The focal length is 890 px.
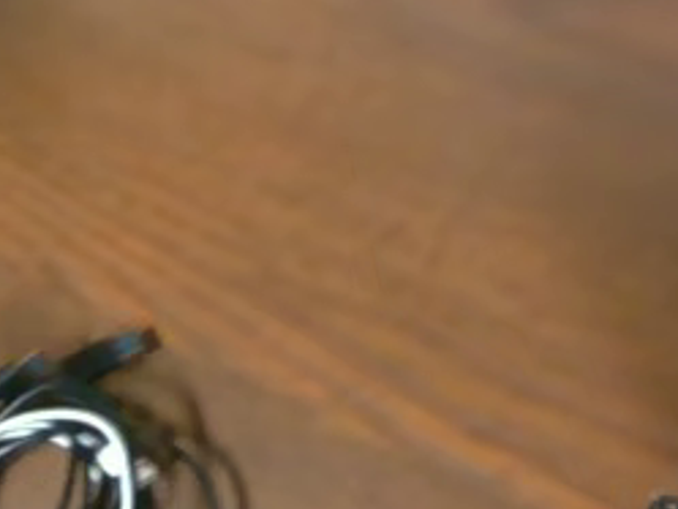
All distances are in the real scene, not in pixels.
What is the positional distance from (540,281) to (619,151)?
0.253 ft

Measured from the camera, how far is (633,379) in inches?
15.93

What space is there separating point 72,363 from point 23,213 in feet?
0.334

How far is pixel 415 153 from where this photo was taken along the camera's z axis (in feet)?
1.502

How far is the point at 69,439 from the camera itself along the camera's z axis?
1.266 ft

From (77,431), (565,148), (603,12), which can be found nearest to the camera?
(77,431)

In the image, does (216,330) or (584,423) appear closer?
(584,423)

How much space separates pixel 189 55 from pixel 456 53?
0.143 meters

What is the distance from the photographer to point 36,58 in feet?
1.651

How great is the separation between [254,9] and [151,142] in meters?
0.099

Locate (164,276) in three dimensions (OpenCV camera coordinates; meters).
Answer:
(-0.088, 0.011, 0.439)

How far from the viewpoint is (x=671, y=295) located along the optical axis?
16.51 inches

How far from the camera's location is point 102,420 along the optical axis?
365mm

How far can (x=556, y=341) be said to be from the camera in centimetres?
41.3

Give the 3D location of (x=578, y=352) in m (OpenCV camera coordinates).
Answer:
(0.102, 0.043, 0.411)

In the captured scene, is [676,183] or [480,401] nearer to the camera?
[480,401]

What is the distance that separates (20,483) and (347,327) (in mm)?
172

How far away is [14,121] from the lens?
486 mm

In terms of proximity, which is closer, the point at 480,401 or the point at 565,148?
the point at 480,401

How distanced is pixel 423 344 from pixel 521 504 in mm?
80

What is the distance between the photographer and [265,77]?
1.588 ft

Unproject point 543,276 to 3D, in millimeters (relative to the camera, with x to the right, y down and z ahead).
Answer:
(90, 10, 427)

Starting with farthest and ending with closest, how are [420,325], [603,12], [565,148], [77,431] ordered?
1. [603,12]
2. [565,148]
3. [420,325]
4. [77,431]
